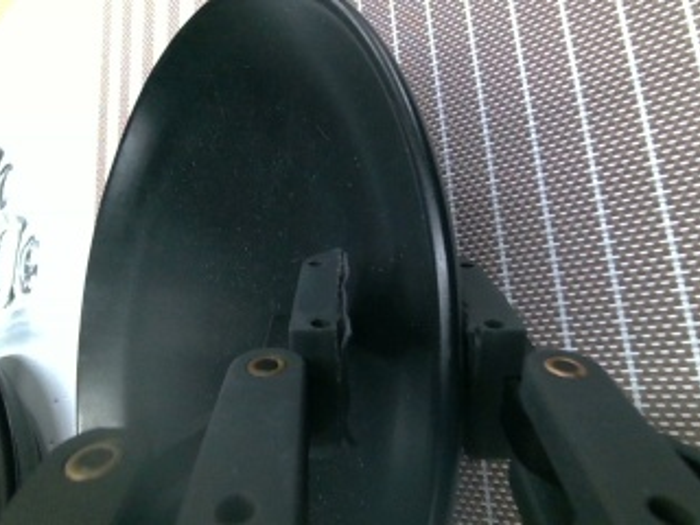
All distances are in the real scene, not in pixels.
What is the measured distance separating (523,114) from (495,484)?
96 mm

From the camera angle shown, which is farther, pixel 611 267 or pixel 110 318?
pixel 110 318

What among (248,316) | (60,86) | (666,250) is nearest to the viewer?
(666,250)

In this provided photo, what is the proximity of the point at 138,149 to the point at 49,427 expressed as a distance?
0.582ft

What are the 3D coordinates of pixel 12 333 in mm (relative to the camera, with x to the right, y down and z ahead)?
(-227, 48, 314)

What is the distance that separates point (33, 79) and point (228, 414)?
390 mm

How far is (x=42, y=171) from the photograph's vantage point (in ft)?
1.033

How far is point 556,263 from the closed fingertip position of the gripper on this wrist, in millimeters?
46

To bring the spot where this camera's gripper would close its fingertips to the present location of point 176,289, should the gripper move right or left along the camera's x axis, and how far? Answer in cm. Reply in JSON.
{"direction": "left", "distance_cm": 8.0}

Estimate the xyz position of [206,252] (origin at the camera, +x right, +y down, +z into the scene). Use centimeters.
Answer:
(-5.7, -0.4, 18.7)

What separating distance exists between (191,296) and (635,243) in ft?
0.505

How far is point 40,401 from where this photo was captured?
279mm

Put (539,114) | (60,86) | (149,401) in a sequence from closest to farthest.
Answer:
(539,114)
(149,401)
(60,86)

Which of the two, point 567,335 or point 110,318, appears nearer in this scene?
point 567,335

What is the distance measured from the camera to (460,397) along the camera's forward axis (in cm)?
7.1

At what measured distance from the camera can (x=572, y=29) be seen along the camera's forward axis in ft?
0.413

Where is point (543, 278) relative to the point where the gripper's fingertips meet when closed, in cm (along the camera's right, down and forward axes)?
(4.2, -0.2, 1.0)

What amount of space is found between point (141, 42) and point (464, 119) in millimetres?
205

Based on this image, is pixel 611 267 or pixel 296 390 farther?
pixel 611 267

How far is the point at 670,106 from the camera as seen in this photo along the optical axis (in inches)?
4.37

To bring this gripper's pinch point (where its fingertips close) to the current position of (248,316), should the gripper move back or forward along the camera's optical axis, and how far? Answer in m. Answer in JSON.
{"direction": "forward", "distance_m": 0.057}

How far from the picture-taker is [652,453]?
2.07 inches

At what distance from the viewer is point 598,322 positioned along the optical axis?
0.375 ft

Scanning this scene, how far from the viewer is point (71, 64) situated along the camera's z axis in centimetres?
30.9

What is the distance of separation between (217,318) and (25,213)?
9.17 inches

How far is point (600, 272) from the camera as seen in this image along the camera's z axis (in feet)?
0.378

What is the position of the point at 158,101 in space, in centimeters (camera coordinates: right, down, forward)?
(-7.8, -6.6, 19.3)
